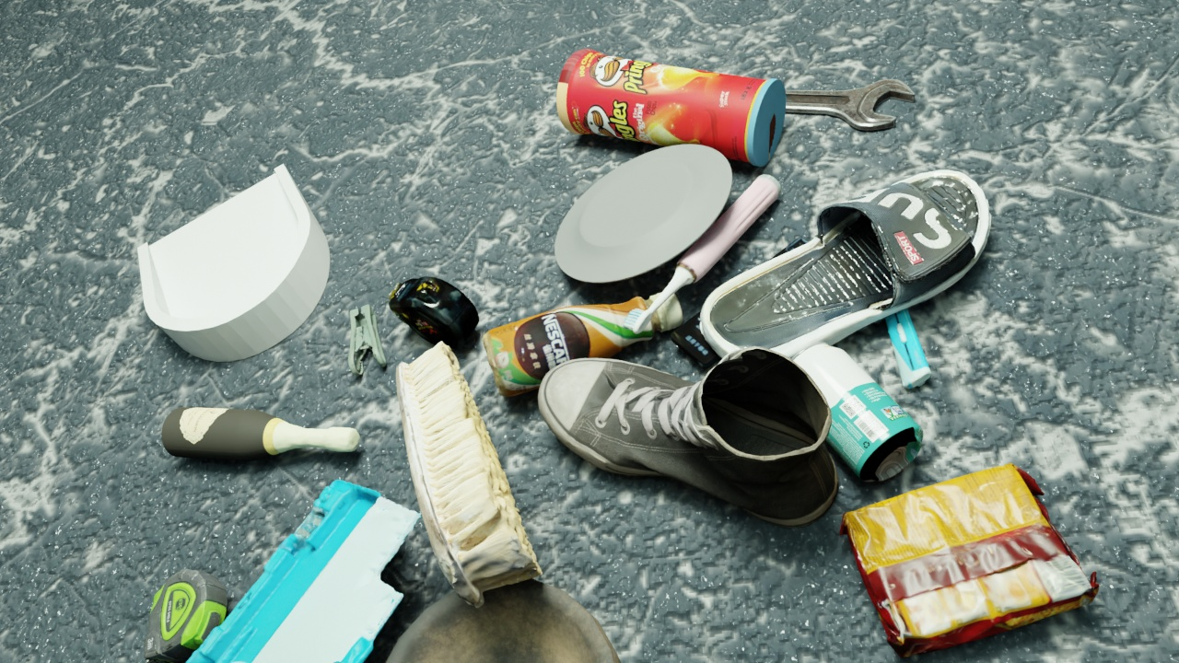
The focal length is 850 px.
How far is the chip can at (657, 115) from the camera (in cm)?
83.9
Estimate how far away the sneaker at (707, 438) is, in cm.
60.3
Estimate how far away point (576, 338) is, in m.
0.682
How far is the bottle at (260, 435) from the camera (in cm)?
74.2
